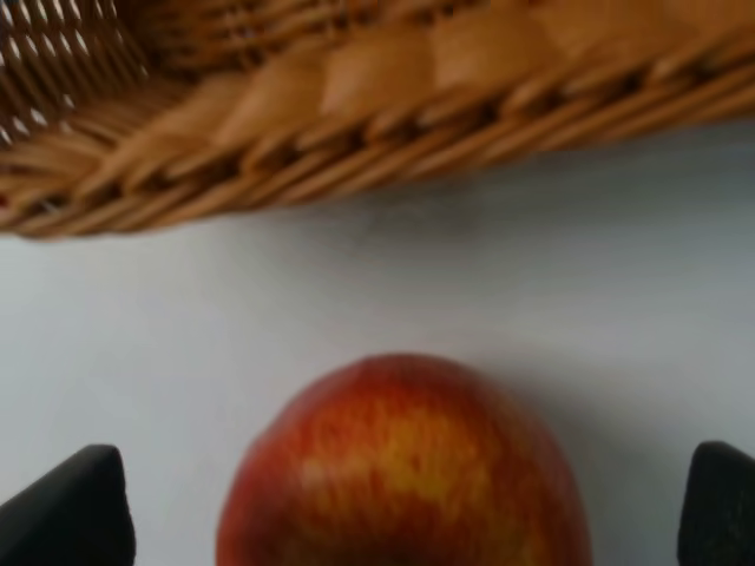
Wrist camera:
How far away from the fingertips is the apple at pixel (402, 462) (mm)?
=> 9 mm.
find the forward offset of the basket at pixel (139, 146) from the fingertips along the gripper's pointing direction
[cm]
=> 4.5 cm.
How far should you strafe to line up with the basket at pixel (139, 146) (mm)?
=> Left by 49 mm.
